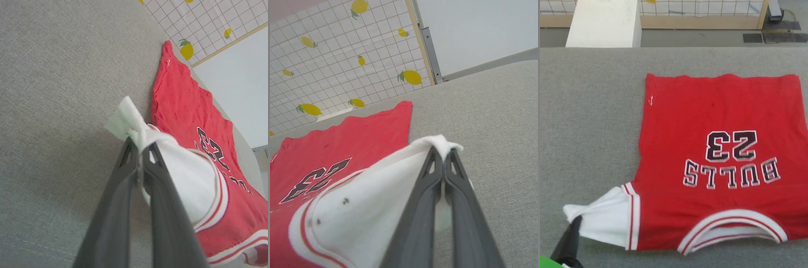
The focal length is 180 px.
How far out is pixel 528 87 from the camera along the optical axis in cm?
33.6

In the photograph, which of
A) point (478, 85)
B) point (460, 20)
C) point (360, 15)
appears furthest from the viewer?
point (460, 20)

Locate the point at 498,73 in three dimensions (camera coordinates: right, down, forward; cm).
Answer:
(23.0, -15.0, 41.6)

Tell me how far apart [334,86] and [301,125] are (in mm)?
328

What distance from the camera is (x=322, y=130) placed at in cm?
47.1

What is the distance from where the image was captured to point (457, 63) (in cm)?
108.3

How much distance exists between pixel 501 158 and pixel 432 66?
0.955 metres

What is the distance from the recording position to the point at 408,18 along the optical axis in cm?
78.6

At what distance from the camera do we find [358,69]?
3.086 feet

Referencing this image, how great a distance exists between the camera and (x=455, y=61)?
42.29 inches

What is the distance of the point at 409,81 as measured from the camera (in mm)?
968

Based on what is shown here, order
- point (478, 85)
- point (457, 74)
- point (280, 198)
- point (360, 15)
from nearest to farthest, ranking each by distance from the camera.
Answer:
point (280, 198) → point (478, 85) → point (360, 15) → point (457, 74)

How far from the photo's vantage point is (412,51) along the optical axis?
2.862 ft

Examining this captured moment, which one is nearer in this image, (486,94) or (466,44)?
(486,94)

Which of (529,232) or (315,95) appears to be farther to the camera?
(315,95)

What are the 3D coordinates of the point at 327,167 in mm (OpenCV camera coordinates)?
(-132, 59, 349)

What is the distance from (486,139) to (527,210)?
116 mm

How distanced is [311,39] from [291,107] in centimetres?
40.1

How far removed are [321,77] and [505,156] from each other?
962mm

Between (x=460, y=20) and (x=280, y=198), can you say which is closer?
(x=280, y=198)

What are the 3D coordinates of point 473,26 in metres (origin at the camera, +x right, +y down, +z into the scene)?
(0.380, -0.591, 0.949)

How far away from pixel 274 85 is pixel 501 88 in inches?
42.00

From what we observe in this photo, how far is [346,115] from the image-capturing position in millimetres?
509
